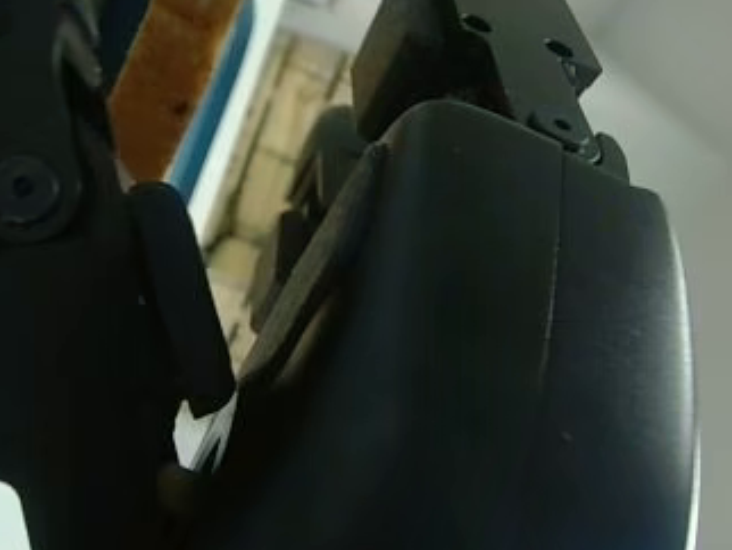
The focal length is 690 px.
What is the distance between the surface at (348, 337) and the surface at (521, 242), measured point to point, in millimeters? 23 mm.
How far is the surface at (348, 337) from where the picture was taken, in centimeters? 6.8 cm.
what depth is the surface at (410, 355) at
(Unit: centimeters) 6.6 cm.
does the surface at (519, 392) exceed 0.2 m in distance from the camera No.
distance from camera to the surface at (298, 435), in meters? 0.065 m.
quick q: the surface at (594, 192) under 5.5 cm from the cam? No.
